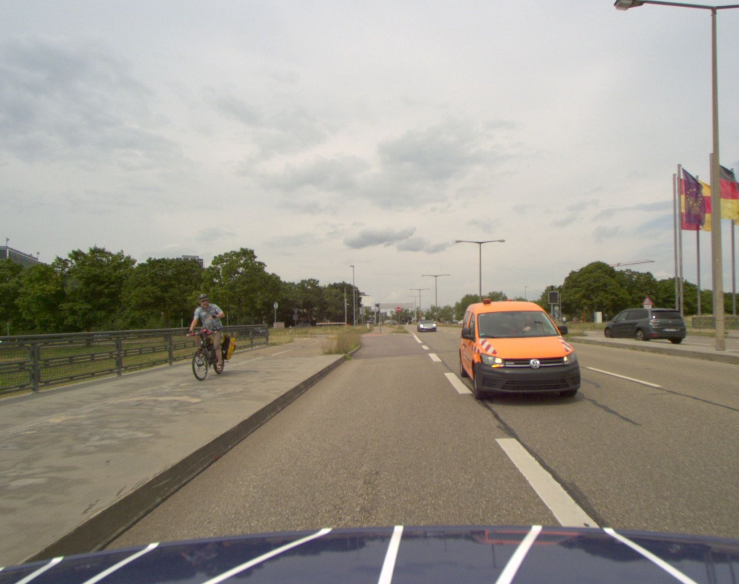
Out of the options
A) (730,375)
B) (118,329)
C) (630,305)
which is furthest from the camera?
(118,329)

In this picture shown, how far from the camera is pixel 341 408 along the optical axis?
7.51m

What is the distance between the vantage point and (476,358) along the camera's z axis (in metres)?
8.23

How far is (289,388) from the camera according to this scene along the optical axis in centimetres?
878

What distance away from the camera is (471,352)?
8431 mm

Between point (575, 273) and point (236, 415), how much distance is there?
81.9 metres

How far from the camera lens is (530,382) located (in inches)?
282

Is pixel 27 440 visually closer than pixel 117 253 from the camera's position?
Yes

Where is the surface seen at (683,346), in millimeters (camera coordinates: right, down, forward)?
(12685, 2193, 15347)

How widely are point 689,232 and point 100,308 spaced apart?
77.1 m

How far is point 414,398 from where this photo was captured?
8.92 metres

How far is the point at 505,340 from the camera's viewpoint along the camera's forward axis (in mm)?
9327

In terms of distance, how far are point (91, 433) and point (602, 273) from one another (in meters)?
83.8

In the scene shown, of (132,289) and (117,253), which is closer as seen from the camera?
(132,289)

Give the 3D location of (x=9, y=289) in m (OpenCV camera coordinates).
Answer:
(-43.86, 0.03, 53.99)

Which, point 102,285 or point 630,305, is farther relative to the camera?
point 630,305

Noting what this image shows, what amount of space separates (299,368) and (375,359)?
4365 millimetres

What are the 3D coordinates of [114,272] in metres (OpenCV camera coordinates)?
(-31.99, -2.30, 54.75)

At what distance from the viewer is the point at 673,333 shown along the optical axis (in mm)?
15529

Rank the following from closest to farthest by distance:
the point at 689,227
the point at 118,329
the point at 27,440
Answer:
the point at 27,440 < the point at 689,227 < the point at 118,329

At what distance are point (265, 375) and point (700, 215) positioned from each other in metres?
57.1

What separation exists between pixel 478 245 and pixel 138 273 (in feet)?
134

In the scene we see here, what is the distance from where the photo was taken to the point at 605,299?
70.5m
